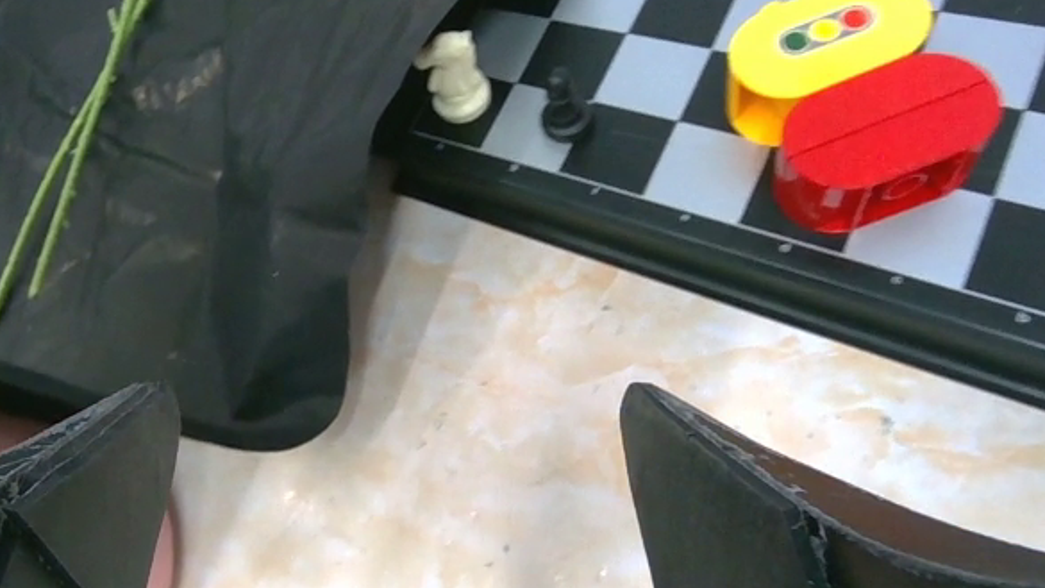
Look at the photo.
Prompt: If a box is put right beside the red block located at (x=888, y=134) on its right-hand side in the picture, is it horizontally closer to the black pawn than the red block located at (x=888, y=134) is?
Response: no

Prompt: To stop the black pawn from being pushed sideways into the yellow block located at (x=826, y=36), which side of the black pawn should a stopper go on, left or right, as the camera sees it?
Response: right

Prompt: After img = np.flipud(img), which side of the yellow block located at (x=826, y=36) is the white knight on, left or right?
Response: left

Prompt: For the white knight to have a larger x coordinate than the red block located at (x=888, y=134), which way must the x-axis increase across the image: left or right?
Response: left

